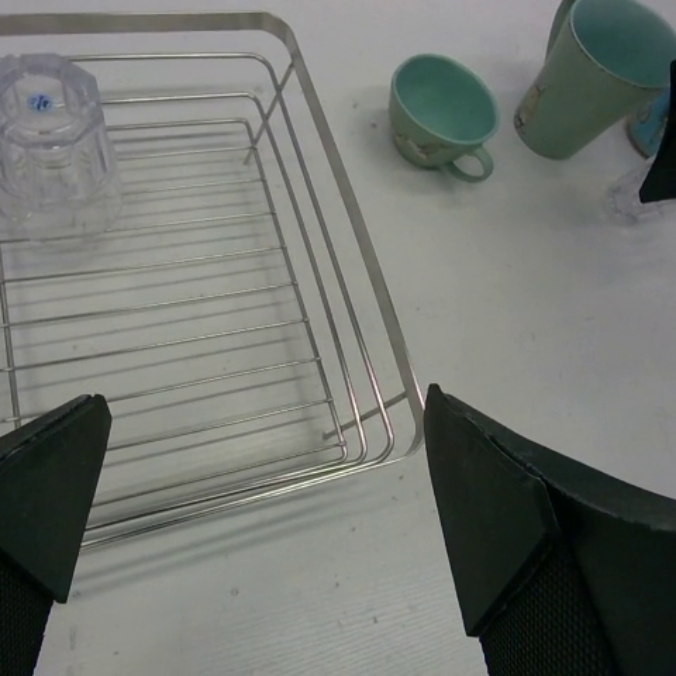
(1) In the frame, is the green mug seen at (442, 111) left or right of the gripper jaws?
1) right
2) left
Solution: 1
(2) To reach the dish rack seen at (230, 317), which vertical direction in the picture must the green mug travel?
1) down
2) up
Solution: 1
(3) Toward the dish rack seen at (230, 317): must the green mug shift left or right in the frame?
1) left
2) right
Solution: 1
